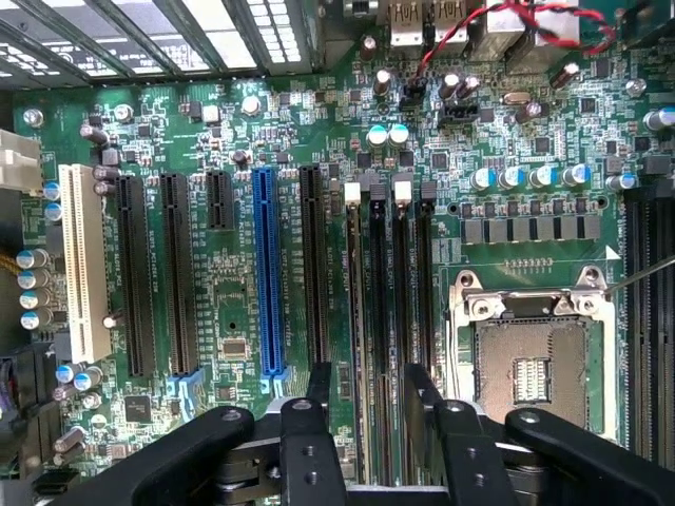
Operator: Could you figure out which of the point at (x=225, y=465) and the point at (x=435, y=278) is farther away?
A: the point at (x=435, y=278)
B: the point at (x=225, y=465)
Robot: A
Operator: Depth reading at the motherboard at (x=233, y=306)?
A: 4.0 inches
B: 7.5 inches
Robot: B
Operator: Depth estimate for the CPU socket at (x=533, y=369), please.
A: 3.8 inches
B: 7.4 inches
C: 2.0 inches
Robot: B
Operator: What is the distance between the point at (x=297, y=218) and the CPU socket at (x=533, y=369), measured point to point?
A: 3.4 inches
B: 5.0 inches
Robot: B
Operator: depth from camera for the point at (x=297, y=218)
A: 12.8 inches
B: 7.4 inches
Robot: B
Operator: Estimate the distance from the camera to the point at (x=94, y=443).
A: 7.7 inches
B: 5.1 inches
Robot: A
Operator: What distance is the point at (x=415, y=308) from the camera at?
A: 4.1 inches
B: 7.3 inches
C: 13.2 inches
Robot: B
